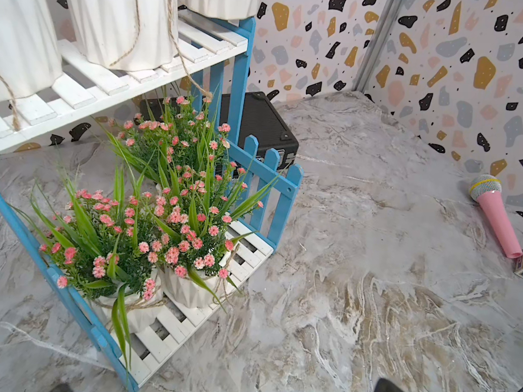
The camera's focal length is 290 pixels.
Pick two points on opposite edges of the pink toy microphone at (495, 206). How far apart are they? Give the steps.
True size ≈ 16.2 cm
Edge pixels: (478, 177), (522, 252)
Size in pixels = √((522 - 478)² + (252 - 177)²) = 87 px
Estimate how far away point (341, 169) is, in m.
0.648
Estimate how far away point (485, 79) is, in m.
0.651
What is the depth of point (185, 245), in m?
0.270
